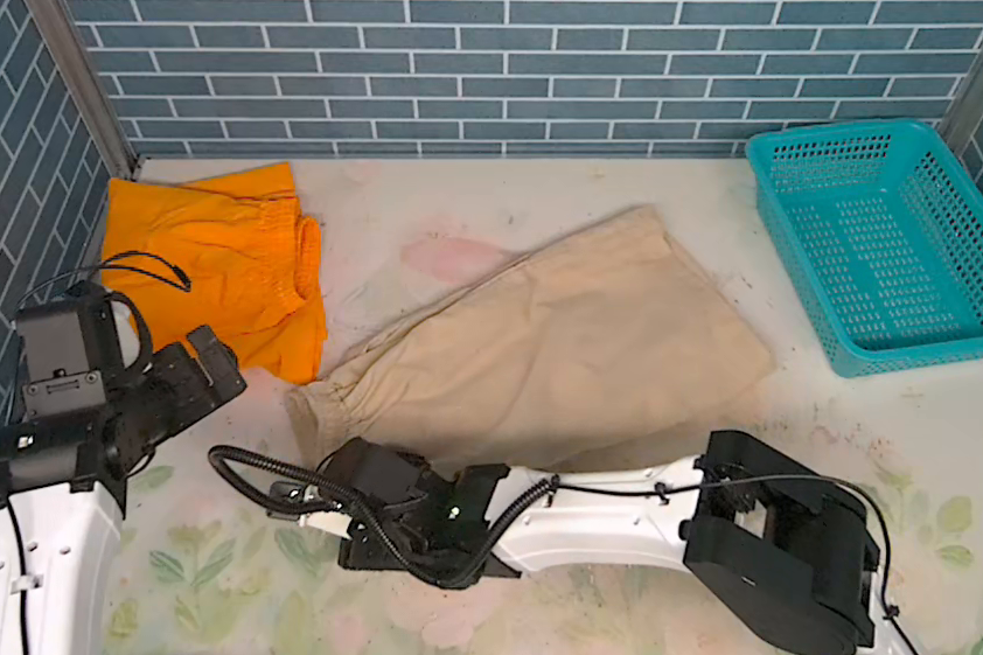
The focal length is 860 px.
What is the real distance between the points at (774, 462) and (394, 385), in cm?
49.6
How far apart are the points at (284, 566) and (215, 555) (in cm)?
7.2
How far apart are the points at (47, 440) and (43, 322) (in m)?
0.091
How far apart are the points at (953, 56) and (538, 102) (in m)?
0.555
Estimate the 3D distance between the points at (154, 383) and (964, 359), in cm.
88.3
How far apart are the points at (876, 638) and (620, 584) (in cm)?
34.7
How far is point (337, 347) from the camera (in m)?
1.039
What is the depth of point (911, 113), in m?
1.222
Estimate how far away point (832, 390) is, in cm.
101.1
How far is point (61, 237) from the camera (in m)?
1.133
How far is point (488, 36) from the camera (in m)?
1.122
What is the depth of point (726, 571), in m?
0.494
